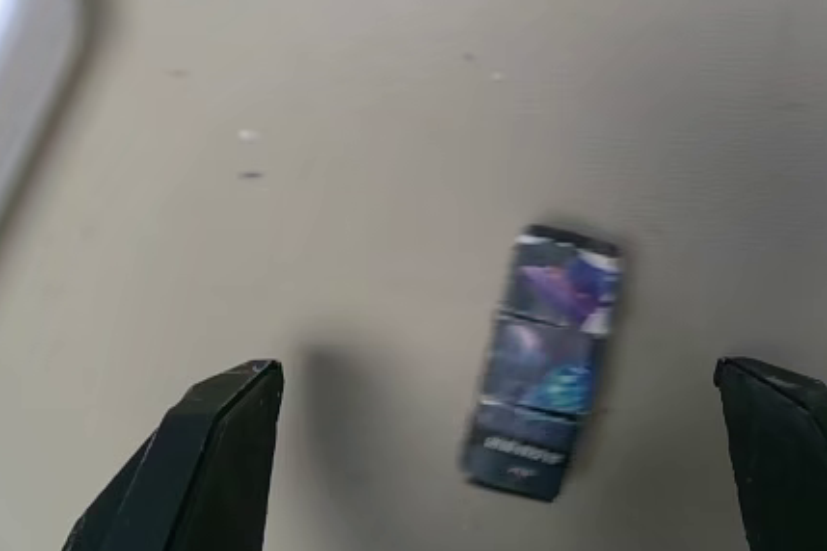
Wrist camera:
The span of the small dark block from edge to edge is 1.8 centimeters.
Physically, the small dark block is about 4.2 centimeters in length.
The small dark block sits 11.6 centimeters from the camera.
